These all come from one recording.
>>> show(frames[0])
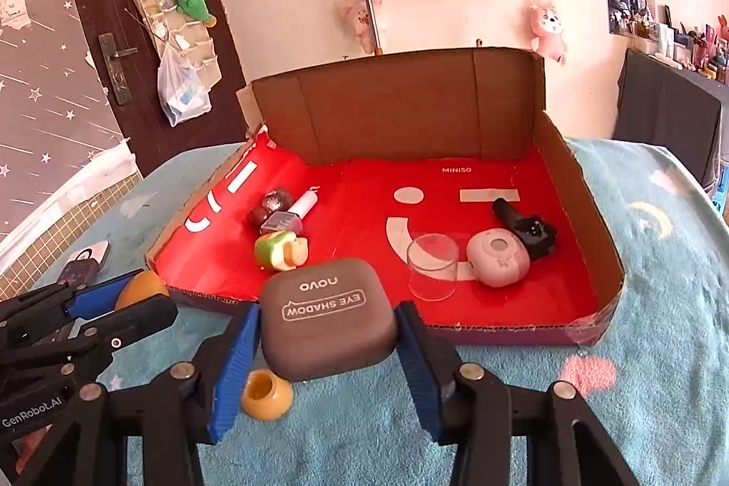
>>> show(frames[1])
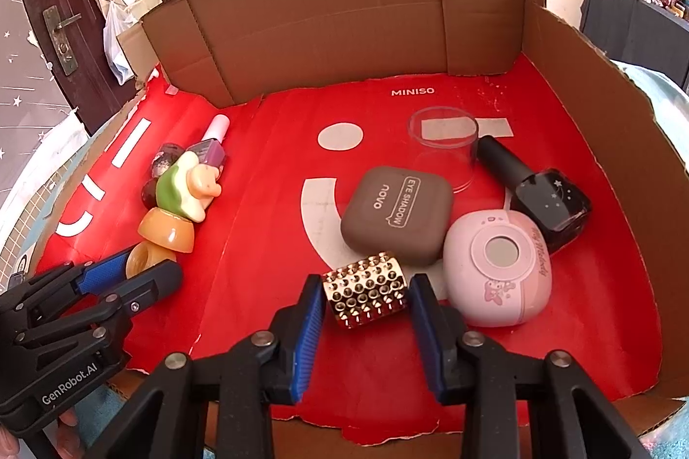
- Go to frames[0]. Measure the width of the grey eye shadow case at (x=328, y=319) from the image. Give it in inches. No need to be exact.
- about 2 inches
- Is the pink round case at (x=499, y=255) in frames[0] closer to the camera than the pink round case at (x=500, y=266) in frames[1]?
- no
